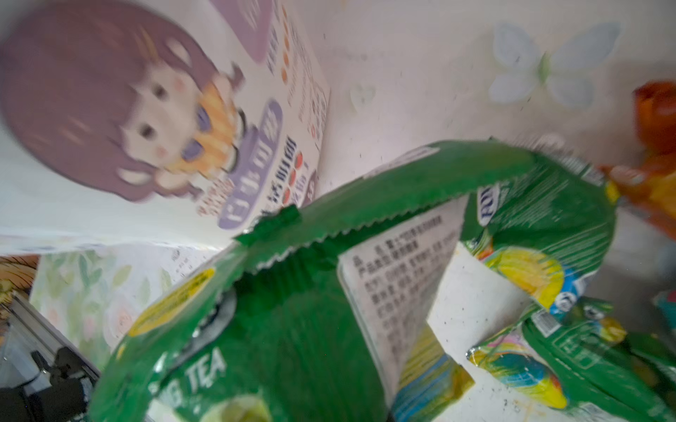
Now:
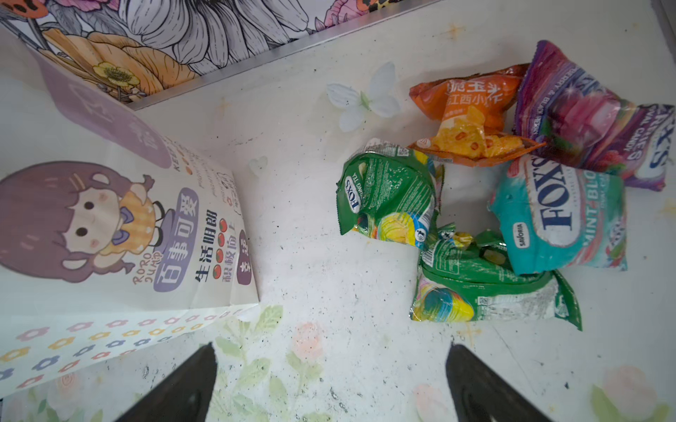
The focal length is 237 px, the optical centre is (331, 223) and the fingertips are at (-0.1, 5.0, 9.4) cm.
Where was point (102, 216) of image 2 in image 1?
[174, 114]
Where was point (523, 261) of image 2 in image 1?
out of view
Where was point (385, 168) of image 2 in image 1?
[557, 187]
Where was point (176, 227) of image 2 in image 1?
[253, 151]
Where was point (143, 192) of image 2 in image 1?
[228, 92]
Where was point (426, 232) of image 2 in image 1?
[575, 301]
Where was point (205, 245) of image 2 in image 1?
[276, 182]
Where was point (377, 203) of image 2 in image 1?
[509, 221]
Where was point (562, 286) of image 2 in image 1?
out of view
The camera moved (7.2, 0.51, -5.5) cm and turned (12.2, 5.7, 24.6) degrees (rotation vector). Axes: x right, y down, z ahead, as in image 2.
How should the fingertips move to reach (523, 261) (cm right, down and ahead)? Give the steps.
Same point in image 1: out of view, so can't triangulate
Estimated depth ≈ 19.2 cm
Right of the camera ≈ 15.6 cm
Down from the camera ≈ 2.9 cm
Offset = (right, down, depth) - fingertips = (15.6, 2.9, 19.2) - (-0.1, 5.0, 9.4) = (15.7, -2.1, 9.8) cm
Would closing now pinch that exact spot? no
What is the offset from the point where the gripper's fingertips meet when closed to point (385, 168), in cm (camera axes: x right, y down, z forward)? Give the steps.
Same point in image 1: (557, 187)
Lens distortion: small
Without the rotation = (557, 187) rotated by (-12.2, -5.7, -24.6) degrees = (487, 162)
Disparity in x = 487 - 385 = 102 px
Pixels from centre = 487 - 331 = 156 px
Depth = (focal length * move right - pixels from centre * move ahead) / disparity = (237 * 7.2 - 156 * (-5.5)) / 102 = (1706.4 - (-858)) / 102 = 2564.4 / 102 = 25.1 cm
Right of the camera ≈ 5.8 cm
Down from the camera ≈ -5.5 cm
Offset = (right, down, depth) - fingertips = (5.8, -5.5, 25.1) - (-0.1, 5.0, 9.4) = (5.9, -10.5, 15.7) cm
Would closing now pinch that exact spot? no
